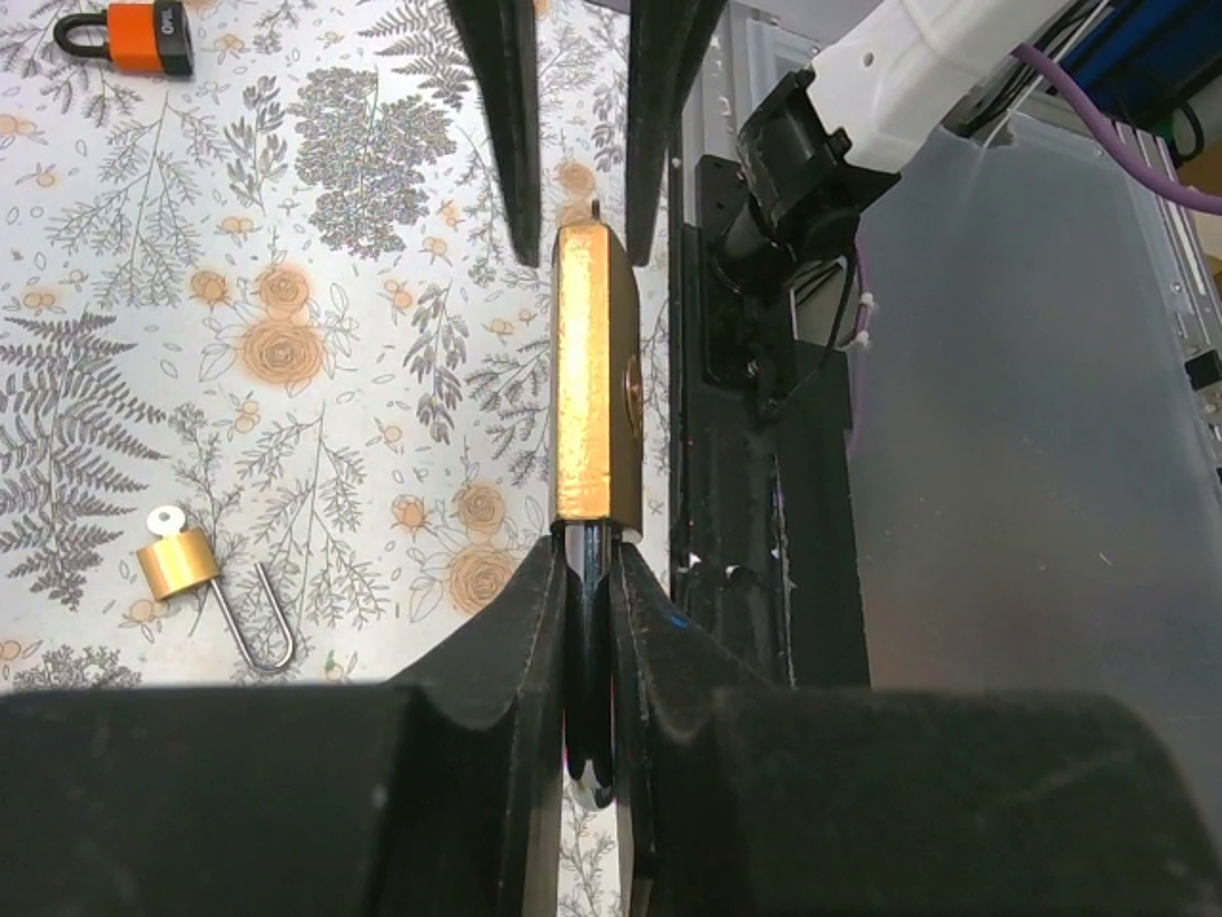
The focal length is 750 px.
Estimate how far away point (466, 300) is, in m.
0.467
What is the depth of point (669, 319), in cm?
51.1
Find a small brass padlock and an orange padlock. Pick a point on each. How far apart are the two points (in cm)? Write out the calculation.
Small brass padlock: at (180, 562), depth ~ 35.0 cm
Orange padlock: at (146, 33), depth ~ 44.2 cm
Gap in the image plane ~ 31.2 cm
Depth gap = 44.2 - 35.0 = 9.2 cm
Total distance = sqrt(gap in the image plane**2 + depth gap**2) = sqrt(31.2**2 + 9.2**2) = 32.5 cm
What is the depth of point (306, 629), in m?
0.369
